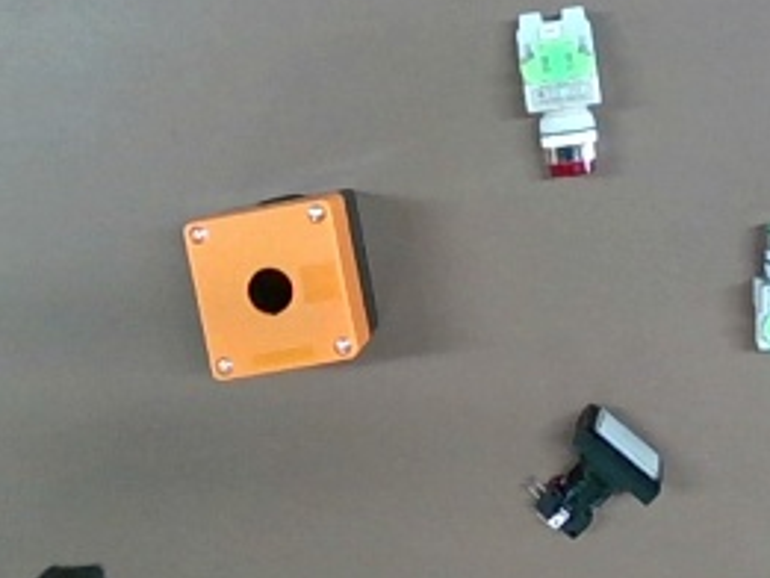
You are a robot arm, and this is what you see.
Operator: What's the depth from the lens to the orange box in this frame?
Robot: approximately 54.1 centimetres
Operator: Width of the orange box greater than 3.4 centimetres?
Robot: yes
